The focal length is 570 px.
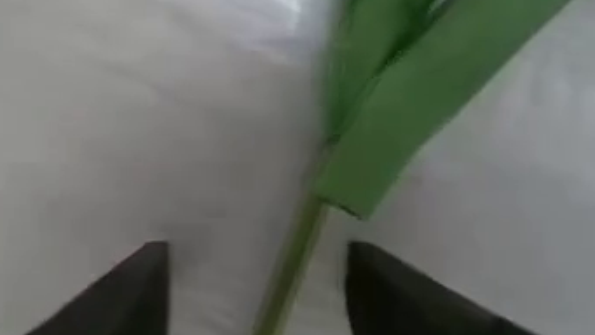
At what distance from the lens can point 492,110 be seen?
10.9 centimetres

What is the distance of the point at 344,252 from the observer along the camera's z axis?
11.0 centimetres

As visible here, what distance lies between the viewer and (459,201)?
11.1 centimetres

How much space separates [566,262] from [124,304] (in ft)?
0.273

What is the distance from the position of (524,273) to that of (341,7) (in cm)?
6.0

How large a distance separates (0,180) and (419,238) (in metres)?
0.082

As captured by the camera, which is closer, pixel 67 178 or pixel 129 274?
pixel 129 274

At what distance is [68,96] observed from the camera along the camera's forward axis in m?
0.102

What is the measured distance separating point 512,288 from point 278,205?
0.047 meters

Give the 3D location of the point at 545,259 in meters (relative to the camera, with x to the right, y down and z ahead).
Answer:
(0.046, 0.017, 0.113)

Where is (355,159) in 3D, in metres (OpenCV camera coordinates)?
(0.009, -0.001, 0.095)

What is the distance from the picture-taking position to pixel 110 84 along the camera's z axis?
103 millimetres

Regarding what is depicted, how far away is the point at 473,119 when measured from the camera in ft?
0.357

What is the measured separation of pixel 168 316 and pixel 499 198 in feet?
0.213

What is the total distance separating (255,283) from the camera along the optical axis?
11.0cm

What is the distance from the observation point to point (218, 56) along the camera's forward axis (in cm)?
10.4

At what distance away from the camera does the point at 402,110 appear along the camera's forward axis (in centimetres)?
9.4

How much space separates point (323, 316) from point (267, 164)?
0.104 feet

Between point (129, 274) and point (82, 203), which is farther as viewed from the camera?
point (82, 203)

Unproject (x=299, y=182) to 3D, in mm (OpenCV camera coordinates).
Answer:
(0, 3, 108)

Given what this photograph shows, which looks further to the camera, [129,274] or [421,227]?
[421,227]
